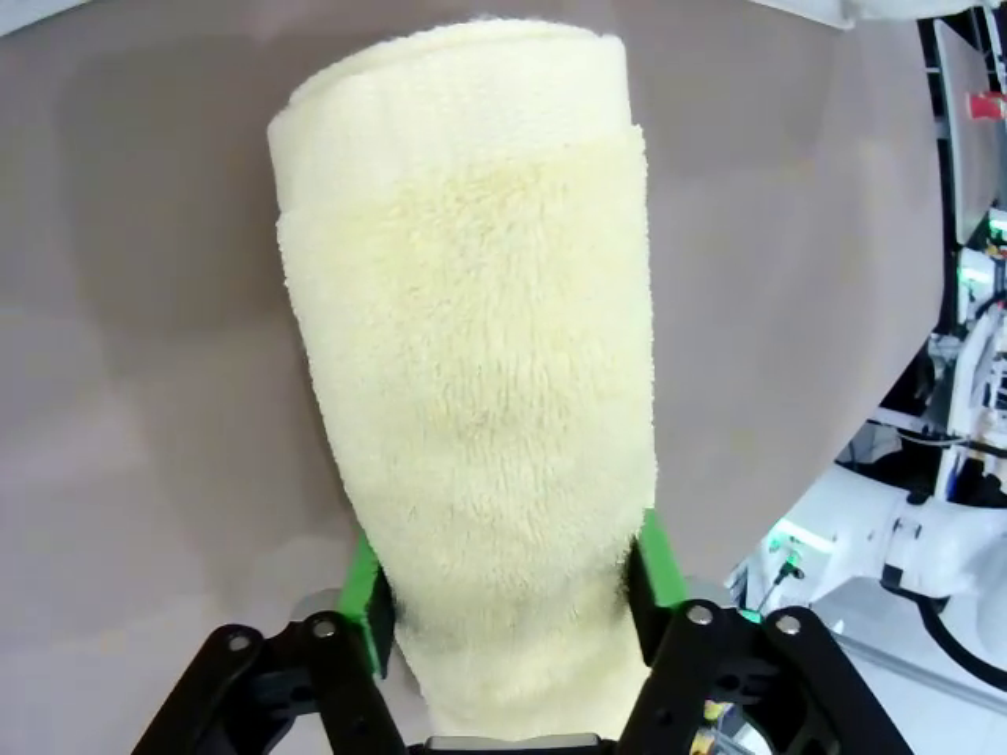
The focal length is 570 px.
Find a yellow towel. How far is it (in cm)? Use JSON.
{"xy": [460, 165], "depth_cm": 9.1}
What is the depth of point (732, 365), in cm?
26.6
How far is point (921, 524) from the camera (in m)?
0.493
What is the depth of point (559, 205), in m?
0.098
